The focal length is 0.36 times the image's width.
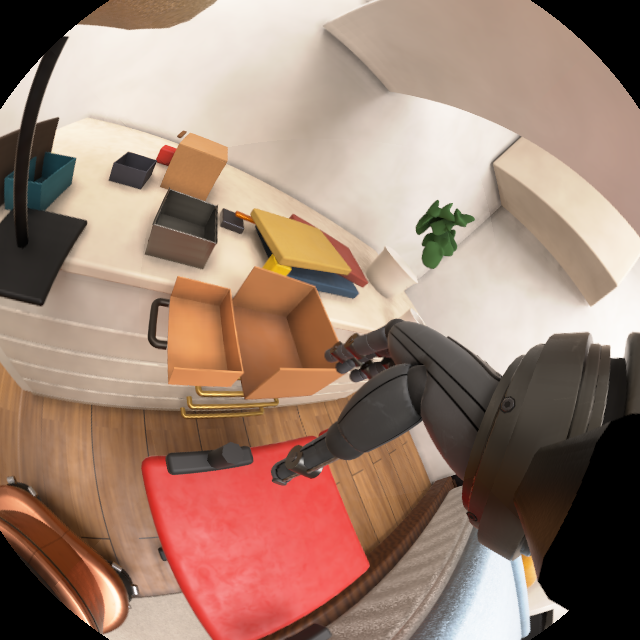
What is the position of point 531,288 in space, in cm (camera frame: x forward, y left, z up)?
(130.3, -171.4, 25.5)

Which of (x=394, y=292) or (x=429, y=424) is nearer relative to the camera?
(x=429, y=424)

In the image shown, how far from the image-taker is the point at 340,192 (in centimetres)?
110.4

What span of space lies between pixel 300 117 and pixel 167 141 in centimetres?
55.5

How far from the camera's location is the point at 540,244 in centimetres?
123.9

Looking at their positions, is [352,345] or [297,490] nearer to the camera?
[352,345]

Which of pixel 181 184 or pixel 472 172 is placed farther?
pixel 472 172

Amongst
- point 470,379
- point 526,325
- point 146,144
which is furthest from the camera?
point 526,325

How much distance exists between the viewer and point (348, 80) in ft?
1.941

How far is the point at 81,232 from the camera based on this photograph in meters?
0.199

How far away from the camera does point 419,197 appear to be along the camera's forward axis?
126.4 centimetres

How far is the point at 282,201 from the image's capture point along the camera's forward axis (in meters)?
0.891

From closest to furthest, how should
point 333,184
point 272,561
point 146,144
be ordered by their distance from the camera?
point 272,561, point 146,144, point 333,184

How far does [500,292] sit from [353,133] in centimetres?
164.2

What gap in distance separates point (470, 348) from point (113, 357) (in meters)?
2.167

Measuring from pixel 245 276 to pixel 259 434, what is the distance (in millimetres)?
896

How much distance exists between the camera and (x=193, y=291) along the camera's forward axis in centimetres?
28.4

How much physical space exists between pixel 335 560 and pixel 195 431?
748mm

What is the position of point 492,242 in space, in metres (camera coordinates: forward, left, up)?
(1.578, -1.539, 0.692)

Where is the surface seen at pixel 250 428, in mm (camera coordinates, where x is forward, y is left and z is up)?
(1013, 341, -532)

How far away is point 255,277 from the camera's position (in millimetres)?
326

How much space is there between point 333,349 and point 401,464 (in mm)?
1894

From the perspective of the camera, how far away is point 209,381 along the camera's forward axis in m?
0.235
